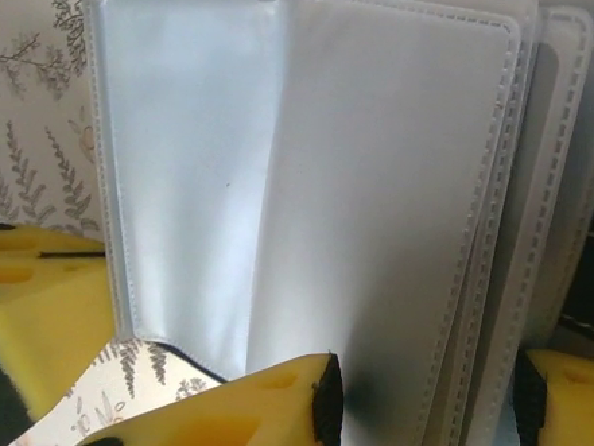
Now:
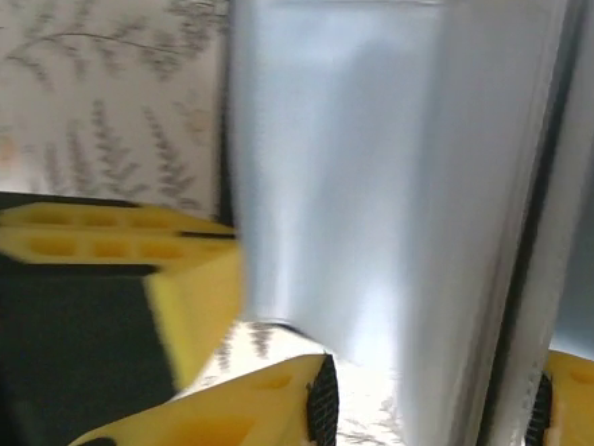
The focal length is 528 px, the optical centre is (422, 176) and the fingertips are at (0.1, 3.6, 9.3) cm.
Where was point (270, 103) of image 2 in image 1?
[124, 117]
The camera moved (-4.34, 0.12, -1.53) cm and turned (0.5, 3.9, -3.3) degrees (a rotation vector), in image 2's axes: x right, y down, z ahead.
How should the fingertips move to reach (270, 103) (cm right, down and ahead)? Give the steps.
In image 1: (124, 117)
Lens distortion: small
With the camera's turn undone = (124, 117) rotated by (-0.5, -3.9, 3.3) degrees = (79, 100)
Shift in x = 79 - 270 = -191 px
Pixels from centre = 79 - 422 = -343 px
Depth = (focal length × move right - pixels from centre × move ahead) / shift = (528 × (-4.34) - (-343) × (-1.53)) / (-191) = (-2291.52 - 524.79) / (-191) = -2816.31 / (-191) = 14.7 cm
Right of the camera = (x - centre x) × depth / focal length = (270 - 422) × 14.7 / 528 = -4.2 cm
Down from the camera = (y - centre y) × depth / focal length = (103 - 176) × 14.7 / 528 = -2.0 cm
From the fingertips = (right, down, depth) - fingertips = (-4.2, -2.0, 14.7) - (0.1, 3.6, 9.3) = (-4.3, -5.6, 5.4) cm
Would the fingertips close on that exact spot? no
